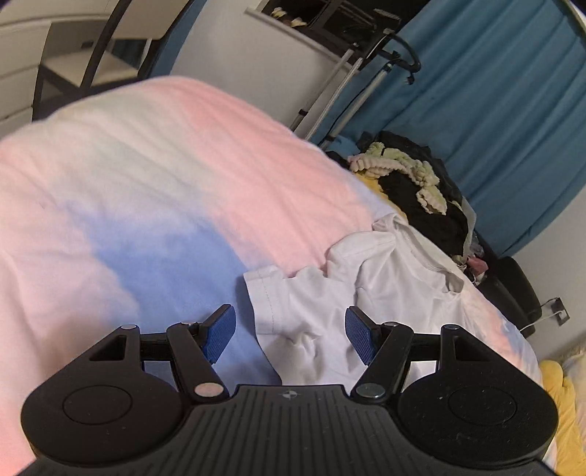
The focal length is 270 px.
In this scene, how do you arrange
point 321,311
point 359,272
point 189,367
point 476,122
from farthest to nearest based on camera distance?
1. point 476,122
2. point 359,272
3. point 321,311
4. point 189,367

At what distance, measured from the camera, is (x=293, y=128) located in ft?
4.060

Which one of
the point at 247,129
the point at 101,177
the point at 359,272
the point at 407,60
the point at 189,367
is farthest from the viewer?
the point at 407,60

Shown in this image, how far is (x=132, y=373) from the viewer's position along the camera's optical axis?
0.198ft

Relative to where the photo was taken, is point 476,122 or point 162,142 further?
point 476,122

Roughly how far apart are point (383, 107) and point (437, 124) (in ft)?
1.080

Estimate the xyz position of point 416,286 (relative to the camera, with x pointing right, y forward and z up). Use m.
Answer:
(0.180, 0.357, -0.058)

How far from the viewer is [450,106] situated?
1168 mm

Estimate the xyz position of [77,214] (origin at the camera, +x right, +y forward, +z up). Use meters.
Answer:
(-0.161, 0.162, 0.024)

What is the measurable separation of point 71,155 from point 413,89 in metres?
1.491

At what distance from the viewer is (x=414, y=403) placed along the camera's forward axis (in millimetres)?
52

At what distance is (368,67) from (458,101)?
0.588m

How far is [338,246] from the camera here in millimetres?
324

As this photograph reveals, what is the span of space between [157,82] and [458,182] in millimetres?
1623

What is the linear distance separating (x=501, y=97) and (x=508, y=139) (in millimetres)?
263

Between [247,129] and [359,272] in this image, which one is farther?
[247,129]

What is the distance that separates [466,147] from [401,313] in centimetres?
146.1

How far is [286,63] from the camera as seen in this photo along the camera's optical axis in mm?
1242

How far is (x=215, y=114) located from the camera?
35.3 centimetres

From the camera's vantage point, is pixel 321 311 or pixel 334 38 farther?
pixel 334 38

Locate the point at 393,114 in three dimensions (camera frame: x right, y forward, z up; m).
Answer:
(0.561, 1.281, 0.703)

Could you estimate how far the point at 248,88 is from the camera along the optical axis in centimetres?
133.9

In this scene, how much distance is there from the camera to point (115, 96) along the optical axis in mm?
267
